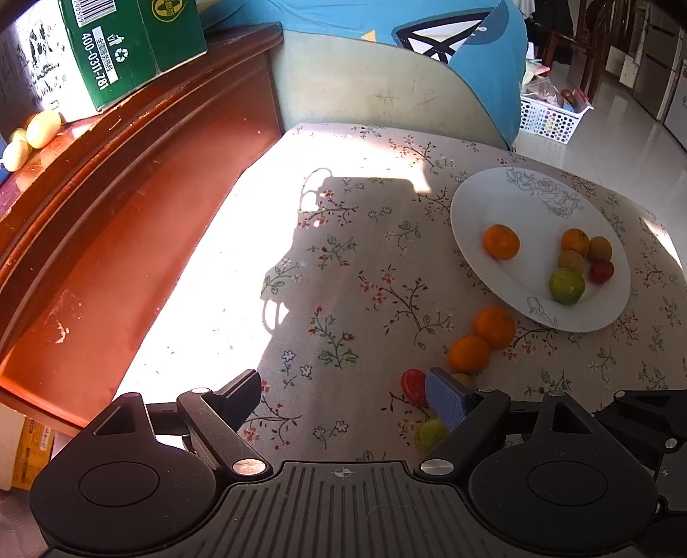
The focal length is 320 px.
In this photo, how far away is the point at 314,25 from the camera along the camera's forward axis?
0.280 meters

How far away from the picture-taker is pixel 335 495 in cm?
5.4

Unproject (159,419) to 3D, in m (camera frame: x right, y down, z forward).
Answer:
(-0.057, 0.037, 0.081)

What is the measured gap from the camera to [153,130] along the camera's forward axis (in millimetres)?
200

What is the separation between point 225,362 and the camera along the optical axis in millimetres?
230

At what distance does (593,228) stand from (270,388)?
1.166 ft

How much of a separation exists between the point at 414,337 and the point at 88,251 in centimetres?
25.2

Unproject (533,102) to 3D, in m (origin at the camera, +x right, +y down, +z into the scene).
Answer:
(0.696, -0.715, 0.866)

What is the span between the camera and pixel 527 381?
0.669ft

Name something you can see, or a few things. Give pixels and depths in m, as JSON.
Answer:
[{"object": "plate", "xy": [515, 198], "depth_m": 0.295}]

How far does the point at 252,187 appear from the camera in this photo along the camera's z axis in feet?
1.098

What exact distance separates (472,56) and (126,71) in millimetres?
335

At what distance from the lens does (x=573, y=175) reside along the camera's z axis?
1.056ft

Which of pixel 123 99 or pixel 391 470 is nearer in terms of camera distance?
pixel 391 470

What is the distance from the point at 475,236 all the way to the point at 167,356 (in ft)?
0.927

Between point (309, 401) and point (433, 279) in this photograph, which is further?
point (433, 279)

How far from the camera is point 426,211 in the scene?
0.975 feet
